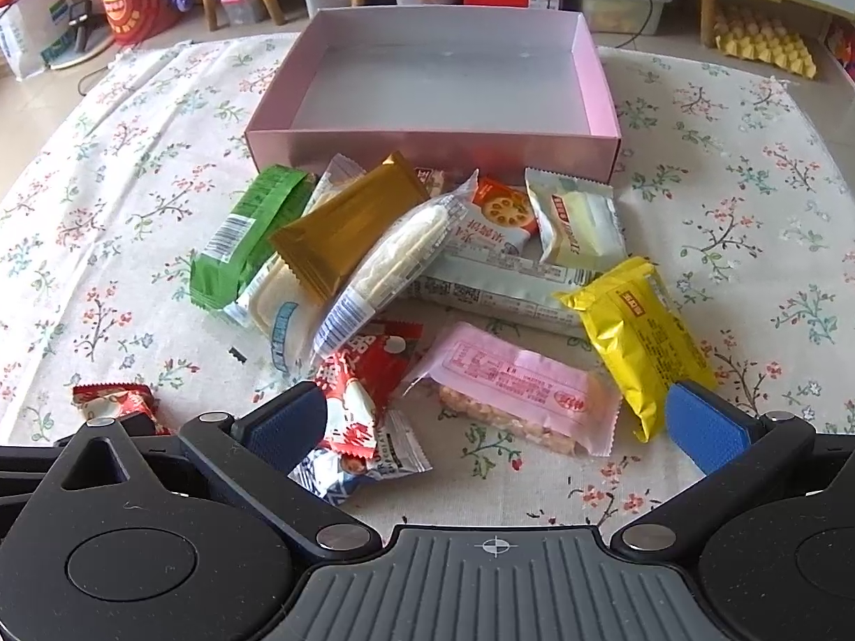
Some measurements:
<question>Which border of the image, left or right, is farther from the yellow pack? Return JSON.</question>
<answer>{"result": "left"}</answer>
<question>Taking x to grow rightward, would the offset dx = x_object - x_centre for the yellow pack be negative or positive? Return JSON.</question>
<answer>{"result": "positive"}</answer>
